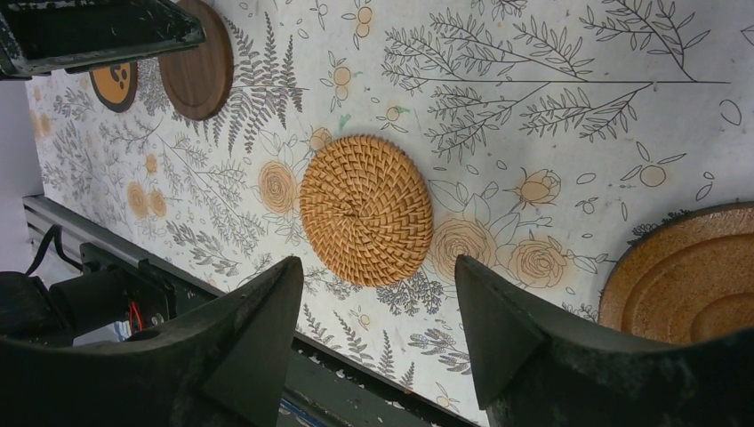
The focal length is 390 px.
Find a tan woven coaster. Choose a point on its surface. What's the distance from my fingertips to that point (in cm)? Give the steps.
Where the fingertips would meet: pixel (378, 265), depth ≈ 14.9 cm
Tan woven coaster: pixel (364, 196), depth ≈ 24.0 cm
Ahead = object depth - fingertip depth = 24.0 - 14.9 = 9.1 cm
Right of the fingertips ≈ -0.9 cm
Down from the fingertips ≈ -3.2 cm
Distance = √(ahead² + right² + down²) = √(9.1² + (-0.9)² + (-3.2)²) = 9.7 cm
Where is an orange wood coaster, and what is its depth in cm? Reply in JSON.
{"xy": [679, 288], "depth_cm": 16.0}
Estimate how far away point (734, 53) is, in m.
0.143
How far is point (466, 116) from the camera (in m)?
0.201
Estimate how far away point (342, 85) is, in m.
0.238
